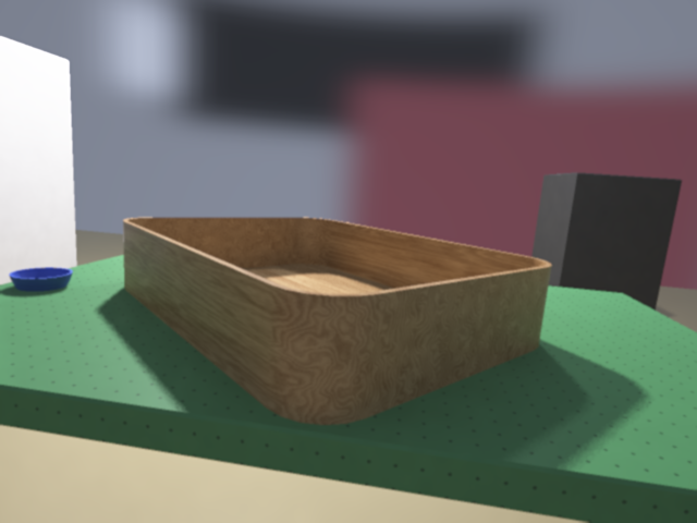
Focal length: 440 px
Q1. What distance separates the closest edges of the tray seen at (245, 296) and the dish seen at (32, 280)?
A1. about 5.5 centimeters

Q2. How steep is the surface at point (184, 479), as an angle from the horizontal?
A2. about 0°

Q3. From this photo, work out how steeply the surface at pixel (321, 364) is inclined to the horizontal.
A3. about 90°

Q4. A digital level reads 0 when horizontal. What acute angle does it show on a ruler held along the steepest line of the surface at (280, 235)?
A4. about 90°

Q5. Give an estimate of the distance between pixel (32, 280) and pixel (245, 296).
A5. about 32.5 centimeters

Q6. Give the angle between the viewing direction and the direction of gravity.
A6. about 80°

